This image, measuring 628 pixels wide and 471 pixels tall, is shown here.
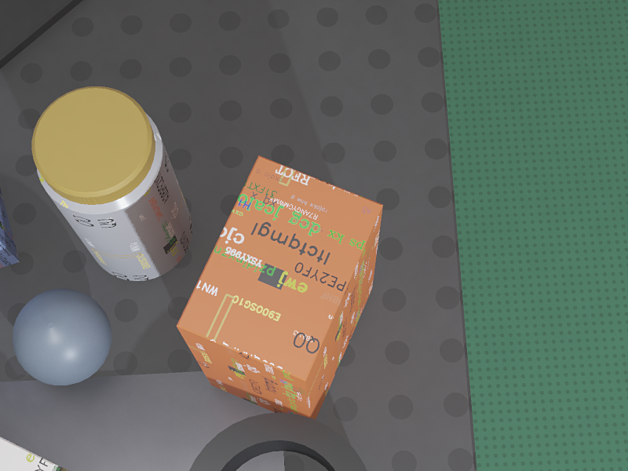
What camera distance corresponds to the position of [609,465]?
145.7 centimetres

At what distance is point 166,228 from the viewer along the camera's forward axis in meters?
0.616

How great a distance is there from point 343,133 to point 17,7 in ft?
0.773

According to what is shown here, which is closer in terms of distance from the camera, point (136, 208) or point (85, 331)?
point (136, 208)

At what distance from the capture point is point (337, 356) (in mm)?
620

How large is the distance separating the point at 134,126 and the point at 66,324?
0.434 ft

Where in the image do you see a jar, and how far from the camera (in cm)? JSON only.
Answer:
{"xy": [113, 181], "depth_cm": 53.5}

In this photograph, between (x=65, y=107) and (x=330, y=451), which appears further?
(x=330, y=451)

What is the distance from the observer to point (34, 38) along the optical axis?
727mm

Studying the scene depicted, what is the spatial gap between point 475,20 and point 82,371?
1.193 meters

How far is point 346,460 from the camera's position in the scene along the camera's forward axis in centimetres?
58.9

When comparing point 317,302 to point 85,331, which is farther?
point 85,331

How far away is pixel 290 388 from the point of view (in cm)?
53.5

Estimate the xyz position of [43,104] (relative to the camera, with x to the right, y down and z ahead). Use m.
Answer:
(-0.179, -0.087, 0.715)

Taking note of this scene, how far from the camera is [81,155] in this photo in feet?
1.771

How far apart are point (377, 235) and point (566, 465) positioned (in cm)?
100.1

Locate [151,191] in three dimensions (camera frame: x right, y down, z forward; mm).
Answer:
(-84, -23, 561)

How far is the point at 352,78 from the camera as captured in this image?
71.8 cm
